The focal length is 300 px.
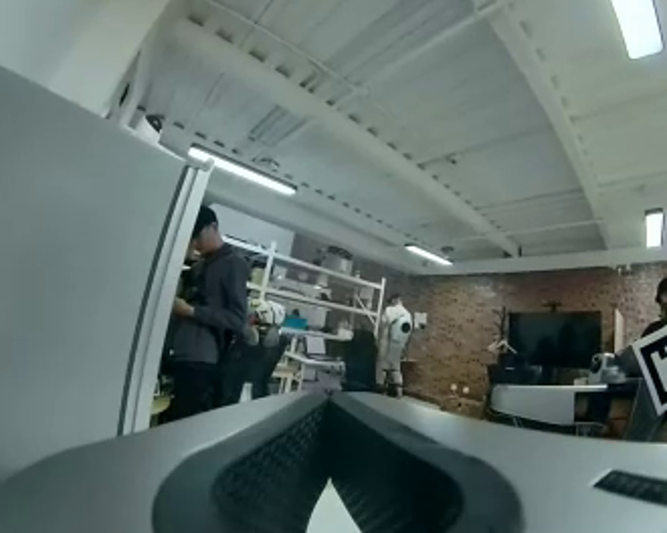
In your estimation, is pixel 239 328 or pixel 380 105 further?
pixel 380 105

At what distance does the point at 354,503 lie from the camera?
0.090 m

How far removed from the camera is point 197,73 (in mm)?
2174

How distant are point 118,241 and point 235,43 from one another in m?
2.079

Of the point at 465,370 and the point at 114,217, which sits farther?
the point at 465,370

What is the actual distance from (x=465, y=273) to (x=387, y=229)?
1.532 metres

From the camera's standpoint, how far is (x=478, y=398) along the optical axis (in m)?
4.209

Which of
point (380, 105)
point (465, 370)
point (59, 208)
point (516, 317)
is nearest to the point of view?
point (59, 208)

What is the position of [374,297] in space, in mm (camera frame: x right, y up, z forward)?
(621, -477, 4564)

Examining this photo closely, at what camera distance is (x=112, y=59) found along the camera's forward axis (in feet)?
3.027

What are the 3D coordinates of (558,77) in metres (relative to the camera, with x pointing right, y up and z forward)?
(1.570, 1.272, 1.574)

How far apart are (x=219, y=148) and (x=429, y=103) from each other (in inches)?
97.67

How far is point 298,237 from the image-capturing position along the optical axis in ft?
15.197

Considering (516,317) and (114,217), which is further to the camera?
(516,317)

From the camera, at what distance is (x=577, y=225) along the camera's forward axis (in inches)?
137.66

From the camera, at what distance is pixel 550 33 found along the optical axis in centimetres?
128.2

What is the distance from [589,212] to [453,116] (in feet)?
8.330

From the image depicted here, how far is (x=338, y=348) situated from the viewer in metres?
4.008

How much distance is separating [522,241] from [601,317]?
1775mm

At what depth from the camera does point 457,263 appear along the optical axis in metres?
4.917

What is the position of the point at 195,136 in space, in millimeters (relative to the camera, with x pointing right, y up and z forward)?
(-1633, 1504, 3184)

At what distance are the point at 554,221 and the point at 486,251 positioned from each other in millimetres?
1273

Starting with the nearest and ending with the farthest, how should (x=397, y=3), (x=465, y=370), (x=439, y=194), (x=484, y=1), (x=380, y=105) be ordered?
(x=484, y=1), (x=397, y=3), (x=380, y=105), (x=439, y=194), (x=465, y=370)
